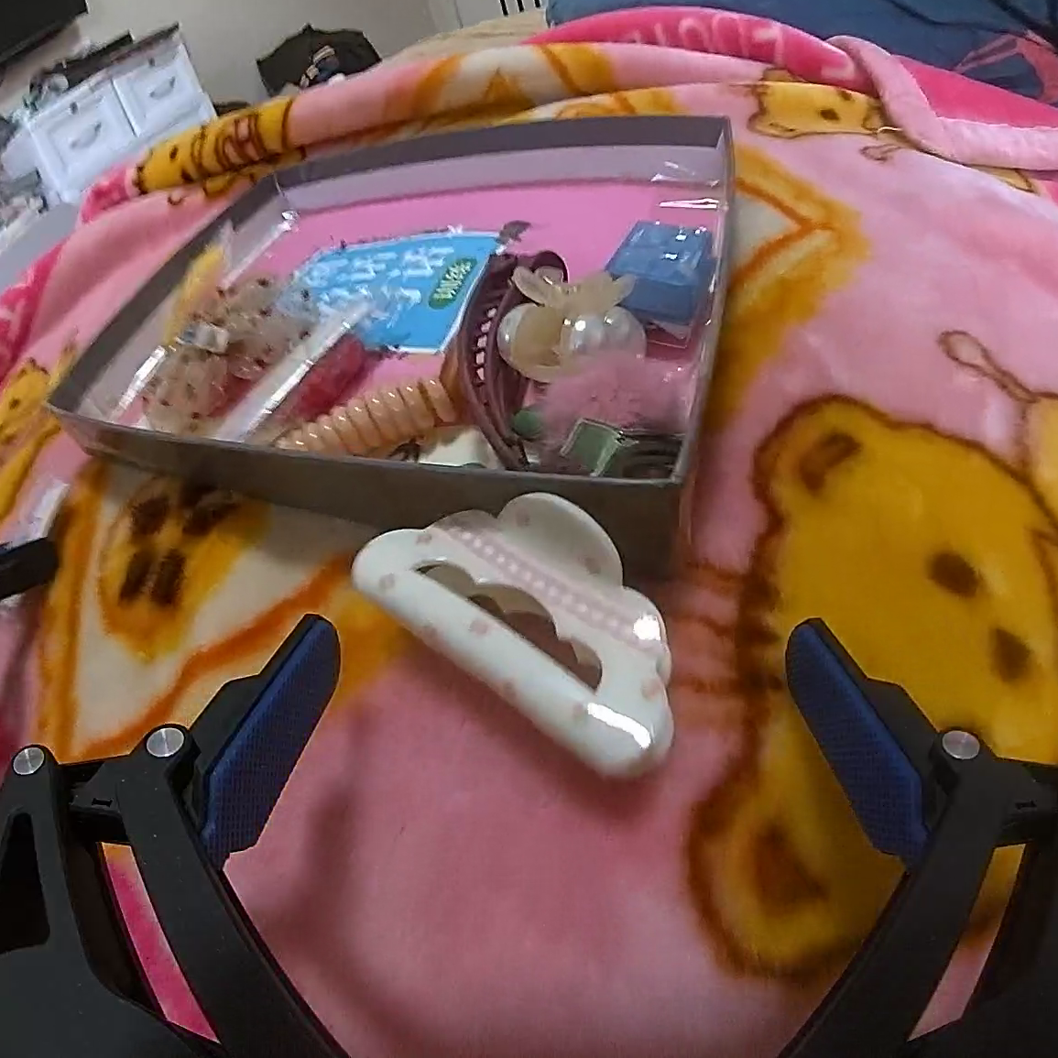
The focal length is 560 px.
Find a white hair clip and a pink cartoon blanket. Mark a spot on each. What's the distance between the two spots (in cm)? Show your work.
White hair clip: pixel (545, 560), depth: about 11.4 cm
Pink cartoon blanket: pixel (1003, 440), depth: about 13.2 cm
Difference in the image plane: about 14.0 cm
Depth difference = 13.2 - 11.4 = 1.8 cm
Distance = sqrt(difference in the image plane^2 + depth difference^2) = sqrt(14.0^2 + 1.8^2) = 14.1 cm
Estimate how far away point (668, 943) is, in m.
0.08
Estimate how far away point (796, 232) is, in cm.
21.6
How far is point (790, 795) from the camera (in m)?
0.09
